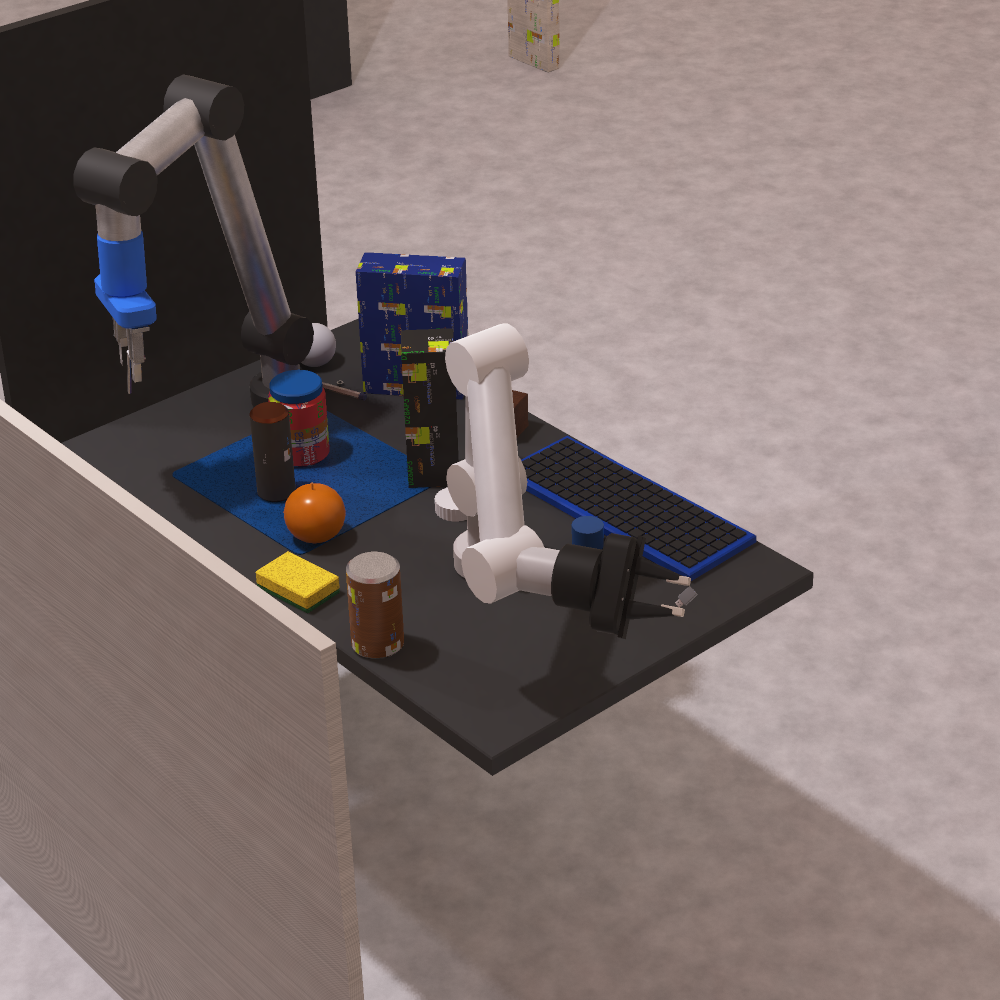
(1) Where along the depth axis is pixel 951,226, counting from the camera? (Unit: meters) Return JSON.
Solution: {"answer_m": 5.15}
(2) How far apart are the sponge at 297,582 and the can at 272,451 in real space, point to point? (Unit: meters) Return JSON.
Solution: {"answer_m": 0.24}
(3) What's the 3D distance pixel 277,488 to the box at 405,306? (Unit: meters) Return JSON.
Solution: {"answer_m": 0.36}
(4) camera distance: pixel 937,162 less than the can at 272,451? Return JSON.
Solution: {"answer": false}
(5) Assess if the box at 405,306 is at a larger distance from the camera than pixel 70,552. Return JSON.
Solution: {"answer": true}
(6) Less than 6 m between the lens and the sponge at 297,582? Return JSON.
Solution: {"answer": true}
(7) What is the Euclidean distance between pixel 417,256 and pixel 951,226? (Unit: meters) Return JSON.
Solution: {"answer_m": 2.33}
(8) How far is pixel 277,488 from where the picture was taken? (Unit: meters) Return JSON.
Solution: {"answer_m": 2.99}
